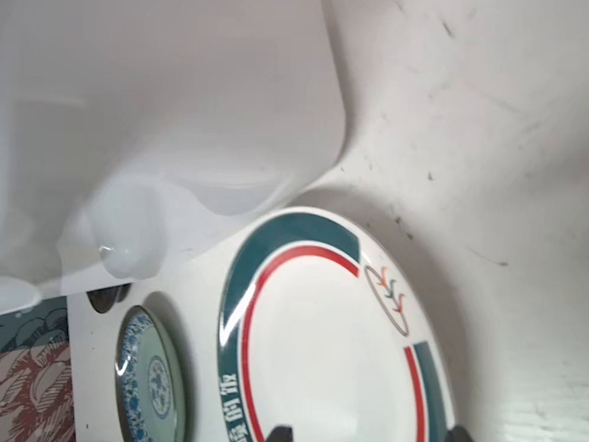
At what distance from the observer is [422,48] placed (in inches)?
6.42

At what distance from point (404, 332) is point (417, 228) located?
0.140 ft

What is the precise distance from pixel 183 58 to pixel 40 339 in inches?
30.09

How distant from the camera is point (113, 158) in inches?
5.19

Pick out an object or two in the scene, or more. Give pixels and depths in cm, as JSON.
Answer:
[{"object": "teal-and-red plate", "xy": [329, 361], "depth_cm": 21.7}]

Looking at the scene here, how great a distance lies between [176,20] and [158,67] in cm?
1.7

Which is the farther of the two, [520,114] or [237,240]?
[237,240]

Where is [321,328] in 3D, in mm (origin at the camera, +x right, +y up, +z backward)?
(17, -55, -222)

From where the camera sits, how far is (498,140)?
0.458 ft

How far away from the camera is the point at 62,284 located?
0.22 metres

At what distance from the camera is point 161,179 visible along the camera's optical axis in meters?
0.15

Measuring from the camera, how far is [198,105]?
0.14m

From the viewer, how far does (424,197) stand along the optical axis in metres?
0.17

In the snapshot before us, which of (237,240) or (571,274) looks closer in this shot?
(571,274)

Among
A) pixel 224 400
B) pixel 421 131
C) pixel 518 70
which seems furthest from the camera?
pixel 224 400

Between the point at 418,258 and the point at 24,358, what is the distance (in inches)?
30.32

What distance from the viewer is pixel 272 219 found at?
22.9cm

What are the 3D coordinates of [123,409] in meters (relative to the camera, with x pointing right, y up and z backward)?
(-0.169, -0.181, -0.453)
